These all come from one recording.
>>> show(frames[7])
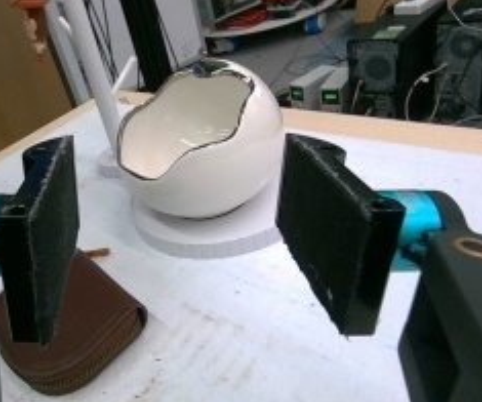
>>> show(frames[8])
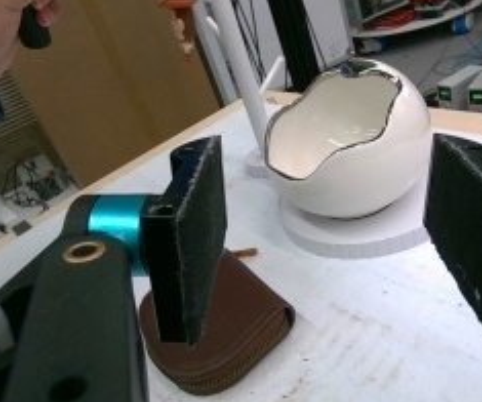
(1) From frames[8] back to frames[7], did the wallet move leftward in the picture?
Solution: yes
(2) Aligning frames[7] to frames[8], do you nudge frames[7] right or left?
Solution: right
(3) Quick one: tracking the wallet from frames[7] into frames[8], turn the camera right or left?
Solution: right
